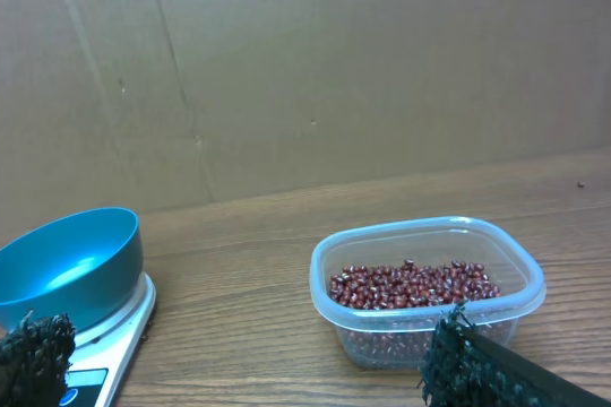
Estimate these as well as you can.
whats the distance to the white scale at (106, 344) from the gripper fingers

306 mm

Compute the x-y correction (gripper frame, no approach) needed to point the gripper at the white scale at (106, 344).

Left: 141 mm; down: 197 mm

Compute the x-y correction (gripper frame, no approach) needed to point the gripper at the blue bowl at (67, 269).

Left: 227 mm; down: 187 mm

